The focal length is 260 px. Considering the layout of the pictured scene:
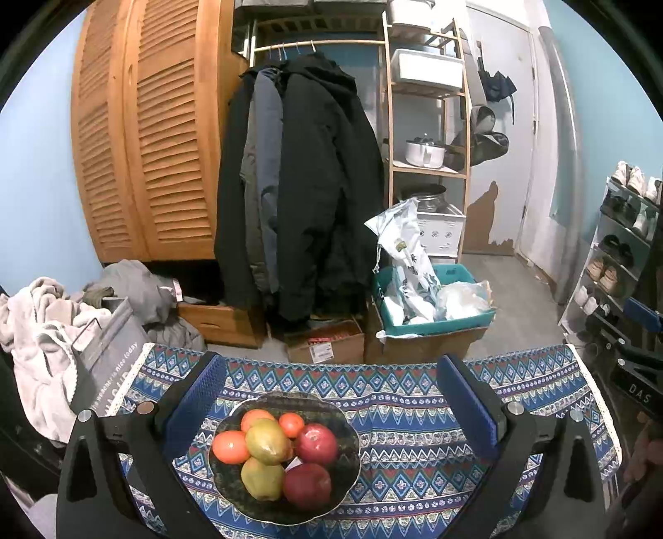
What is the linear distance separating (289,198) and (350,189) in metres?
0.17

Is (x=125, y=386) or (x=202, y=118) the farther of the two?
(x=202, y=118)

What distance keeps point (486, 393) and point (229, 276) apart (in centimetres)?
73.1

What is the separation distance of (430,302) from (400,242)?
8.41 inches

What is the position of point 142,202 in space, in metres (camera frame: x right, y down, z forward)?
(-0.652, -0.268, 0.677)

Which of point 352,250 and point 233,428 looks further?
point 352,250

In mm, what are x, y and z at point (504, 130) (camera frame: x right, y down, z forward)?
(1205, -1030, 1224)

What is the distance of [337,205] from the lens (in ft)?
2.10

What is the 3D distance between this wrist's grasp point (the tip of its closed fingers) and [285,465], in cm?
33.8

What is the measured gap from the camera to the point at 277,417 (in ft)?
1.29

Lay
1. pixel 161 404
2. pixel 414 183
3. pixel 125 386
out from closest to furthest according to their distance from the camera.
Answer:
pixel 161 404 → pixel 125 386 → pixel 414 183

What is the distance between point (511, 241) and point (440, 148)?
1428 mm

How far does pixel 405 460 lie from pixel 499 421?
1.200ft

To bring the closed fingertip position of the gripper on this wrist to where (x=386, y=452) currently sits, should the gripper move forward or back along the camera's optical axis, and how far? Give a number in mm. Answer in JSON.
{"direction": "forward", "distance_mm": 199}

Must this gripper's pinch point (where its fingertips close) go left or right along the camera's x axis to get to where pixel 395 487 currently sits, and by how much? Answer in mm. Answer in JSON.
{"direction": "right", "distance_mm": 98}

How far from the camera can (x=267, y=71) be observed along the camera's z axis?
0.52 meters

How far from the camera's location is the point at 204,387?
0.09m

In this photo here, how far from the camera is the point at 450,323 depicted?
636 millimetres

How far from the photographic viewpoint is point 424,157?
771mm

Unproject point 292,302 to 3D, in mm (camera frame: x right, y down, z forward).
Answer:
(-103, 63, 694)

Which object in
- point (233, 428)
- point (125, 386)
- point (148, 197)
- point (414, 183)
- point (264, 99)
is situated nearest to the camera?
point (233, 428)

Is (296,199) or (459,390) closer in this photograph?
(459,390)

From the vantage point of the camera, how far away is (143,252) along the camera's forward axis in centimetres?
77.7

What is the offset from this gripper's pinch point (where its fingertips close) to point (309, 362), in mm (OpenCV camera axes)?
(-70, 248, 705)

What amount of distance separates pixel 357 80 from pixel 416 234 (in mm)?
729

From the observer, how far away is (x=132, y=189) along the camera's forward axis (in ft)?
2.13

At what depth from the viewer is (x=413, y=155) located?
2.612ft
